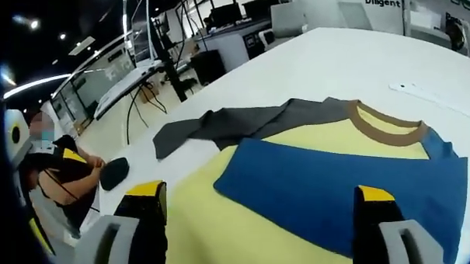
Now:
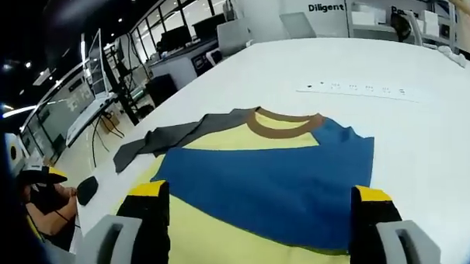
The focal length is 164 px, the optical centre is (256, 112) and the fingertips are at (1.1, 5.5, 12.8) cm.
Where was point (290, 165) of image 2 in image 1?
[408, 179]
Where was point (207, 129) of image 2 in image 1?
[296, 119]
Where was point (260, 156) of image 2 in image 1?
[376, 164]
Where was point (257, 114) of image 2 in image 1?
[359, 109]
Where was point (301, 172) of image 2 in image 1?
[418, 188]
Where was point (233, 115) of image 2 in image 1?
[329, 105]
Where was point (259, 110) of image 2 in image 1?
[359, 104]
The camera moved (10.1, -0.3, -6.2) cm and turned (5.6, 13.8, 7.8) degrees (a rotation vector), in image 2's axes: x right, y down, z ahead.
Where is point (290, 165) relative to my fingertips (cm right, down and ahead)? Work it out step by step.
Match in image 1: (408, 179)
Lens distortion: too large to triangulate
Depth ≈ 20.0 cm
Right of the camera ≈ 4.4 cm
Down from the camera ≈ 6.8 cm
From the fingertips = (right, down, depth) − fingertips = (4.4, 6.8, 20.0) − (1.1, 5.5, 12.8) = (3.3, 1.3, 7.2) cm
Between the fingers? no
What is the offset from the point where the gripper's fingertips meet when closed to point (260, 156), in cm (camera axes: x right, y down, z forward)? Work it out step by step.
Match in image 1: (376, 164)
Lens distortion: too large to triangulate
Depth ≈ 22.5 cm
Right of the camera ≈ 0.6 cm
Down from the camera ≈ 6.2 cm
From the fingertips = (right, down, depth) − fingertips = (0.6, 6.2, 22.5) − (1.1, 5.5, 12.8) = (-0.5, 0.7, 9.7) cm
Between the fingers? no
